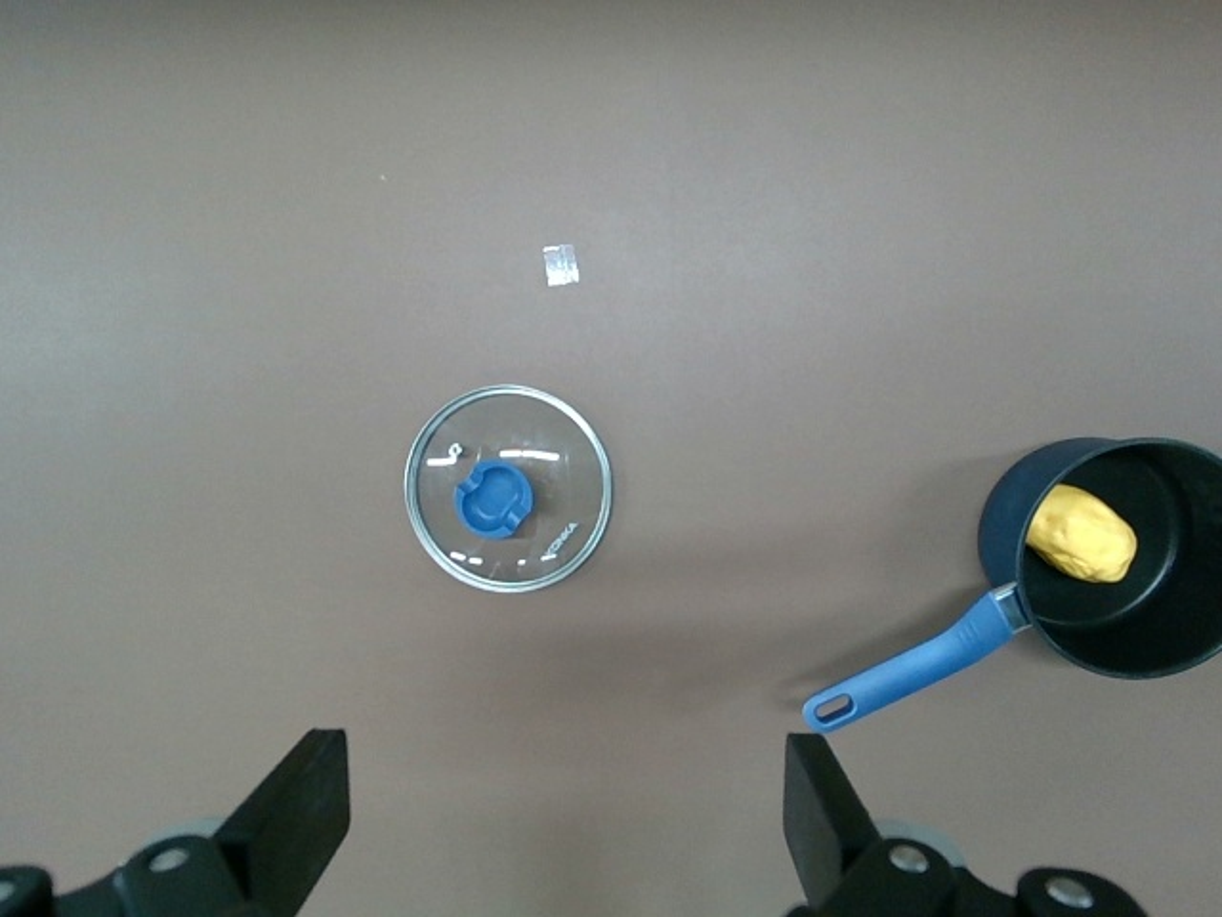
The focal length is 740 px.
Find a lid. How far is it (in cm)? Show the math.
Position in the image: (568, 469)
Endpoints: (508, 384), (508, 593)
Apparent size = 593 - 384 = 209 px
Actual size ~ 17.3 cm
Distance = focal length * actual size / apparent size = 740 * 17.3 / 209 = 61.3 cm
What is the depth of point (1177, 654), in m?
0.525
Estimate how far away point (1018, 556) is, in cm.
51.0
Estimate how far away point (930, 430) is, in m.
0.585
